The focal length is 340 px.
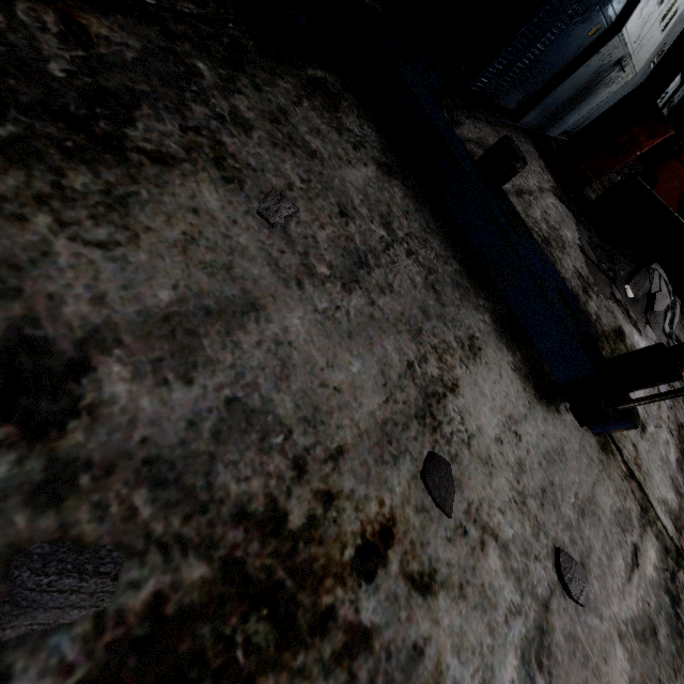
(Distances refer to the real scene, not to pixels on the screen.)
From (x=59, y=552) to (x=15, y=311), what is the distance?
46 centimetres

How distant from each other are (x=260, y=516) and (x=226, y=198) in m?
0.93

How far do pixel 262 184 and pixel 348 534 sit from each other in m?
1.15

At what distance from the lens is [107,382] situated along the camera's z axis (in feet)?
2.38

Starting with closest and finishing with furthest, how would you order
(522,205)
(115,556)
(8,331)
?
(115,556) < (8,331) < (522,205)

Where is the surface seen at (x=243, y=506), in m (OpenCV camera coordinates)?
(-0.23, 0.38, 0.79)

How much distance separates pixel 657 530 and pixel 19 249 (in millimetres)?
3237

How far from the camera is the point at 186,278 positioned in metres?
0.91

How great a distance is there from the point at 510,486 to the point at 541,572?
12.4 inches

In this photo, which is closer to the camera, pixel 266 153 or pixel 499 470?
pixel 266 153

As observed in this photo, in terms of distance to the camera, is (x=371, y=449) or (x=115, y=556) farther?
(x=371, y=449)

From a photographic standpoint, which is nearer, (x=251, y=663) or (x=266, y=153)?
(x=251, y=663)

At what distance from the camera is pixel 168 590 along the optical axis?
2.16 ft

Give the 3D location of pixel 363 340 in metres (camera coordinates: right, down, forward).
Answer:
(0.08, -0.01, 1.22)

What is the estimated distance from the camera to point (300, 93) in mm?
1570

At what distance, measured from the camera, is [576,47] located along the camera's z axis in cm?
324

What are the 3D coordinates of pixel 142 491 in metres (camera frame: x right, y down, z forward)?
(-0.40, 0.30, 0.69)

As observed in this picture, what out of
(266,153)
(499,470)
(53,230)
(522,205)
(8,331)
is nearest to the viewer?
(8,331)

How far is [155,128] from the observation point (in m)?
1.03

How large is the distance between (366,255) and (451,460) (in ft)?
2.81

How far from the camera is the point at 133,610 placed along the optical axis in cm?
62

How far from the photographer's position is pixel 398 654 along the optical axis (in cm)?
87

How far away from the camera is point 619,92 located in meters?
5.32
